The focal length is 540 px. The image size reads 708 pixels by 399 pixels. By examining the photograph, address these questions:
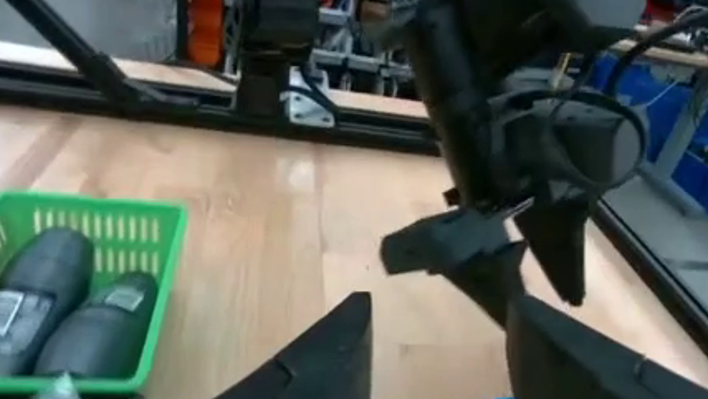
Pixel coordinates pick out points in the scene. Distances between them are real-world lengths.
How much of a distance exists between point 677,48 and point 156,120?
2.392m

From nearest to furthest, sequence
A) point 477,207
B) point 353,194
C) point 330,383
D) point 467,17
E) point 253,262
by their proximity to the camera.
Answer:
point 330,383
point 467,17
point 477,207
point 253,262
point 353,194

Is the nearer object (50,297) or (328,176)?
(50,297)

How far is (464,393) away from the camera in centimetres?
33.5

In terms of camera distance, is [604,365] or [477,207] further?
[477,207]

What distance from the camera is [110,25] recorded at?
9.559 ft

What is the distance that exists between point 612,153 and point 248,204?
31.3 centimetres

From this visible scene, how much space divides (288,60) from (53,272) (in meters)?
0.350

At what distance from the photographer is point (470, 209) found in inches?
10.97

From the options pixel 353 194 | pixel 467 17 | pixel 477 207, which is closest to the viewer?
pixel 467 17

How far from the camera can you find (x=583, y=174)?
0.272 metres

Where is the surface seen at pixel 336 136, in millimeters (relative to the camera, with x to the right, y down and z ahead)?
(-19, -71, 617)

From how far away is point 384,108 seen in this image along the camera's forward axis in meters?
0.719

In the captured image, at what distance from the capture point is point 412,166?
0.607m

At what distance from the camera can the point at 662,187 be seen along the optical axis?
2.768 meters

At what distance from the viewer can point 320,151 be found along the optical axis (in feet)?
1.965

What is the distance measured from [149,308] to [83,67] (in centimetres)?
33.8

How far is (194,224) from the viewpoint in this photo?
44.3 cm

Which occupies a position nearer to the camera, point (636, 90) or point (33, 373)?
point (33, 373)

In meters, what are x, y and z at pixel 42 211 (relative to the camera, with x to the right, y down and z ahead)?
(-0.195, 0.008, 0.346)

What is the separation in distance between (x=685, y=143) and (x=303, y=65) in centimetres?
268.2

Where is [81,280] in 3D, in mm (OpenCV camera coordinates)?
(-160, 48, 323)

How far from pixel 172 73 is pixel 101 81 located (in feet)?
0.413
